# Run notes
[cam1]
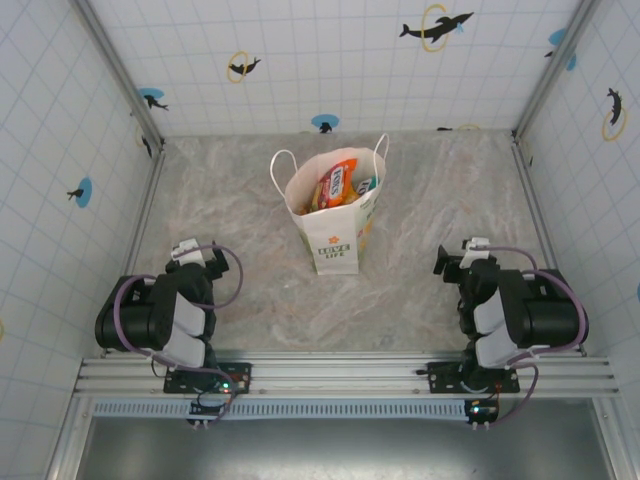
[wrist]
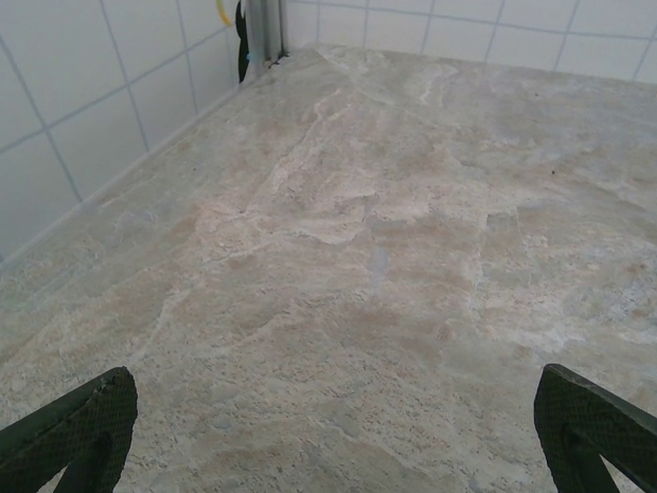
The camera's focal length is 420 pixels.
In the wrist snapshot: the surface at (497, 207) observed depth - 26 cm
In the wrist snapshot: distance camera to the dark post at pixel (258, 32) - 50 cm
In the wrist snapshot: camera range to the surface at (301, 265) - 22 cm
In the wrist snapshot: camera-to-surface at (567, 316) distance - 19 cm
